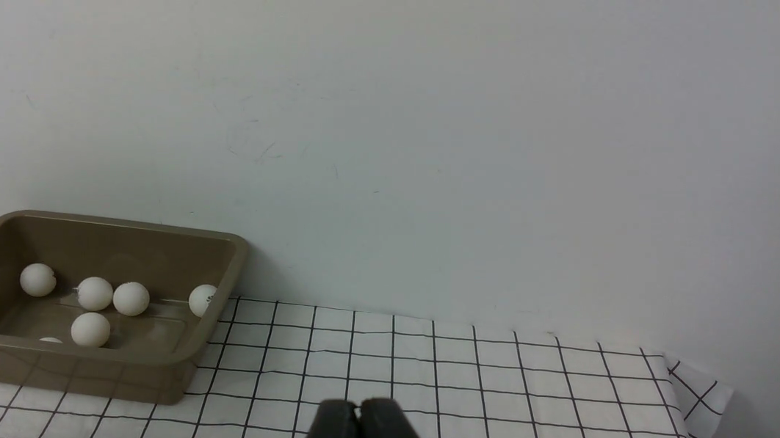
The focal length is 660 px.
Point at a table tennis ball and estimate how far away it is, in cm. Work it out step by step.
Location: (131, 296)
Opposite edges: (112, 298), (149, 298)
Size in the image = 149 − 112 = 37 px
Real size ≈ 4.1 cm
Depth = focal length × real size / size in the image = 660 × 4.1 / 37 = 73.1 cm
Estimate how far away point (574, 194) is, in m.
0.68
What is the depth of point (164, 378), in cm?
63.3
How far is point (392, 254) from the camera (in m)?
0.76
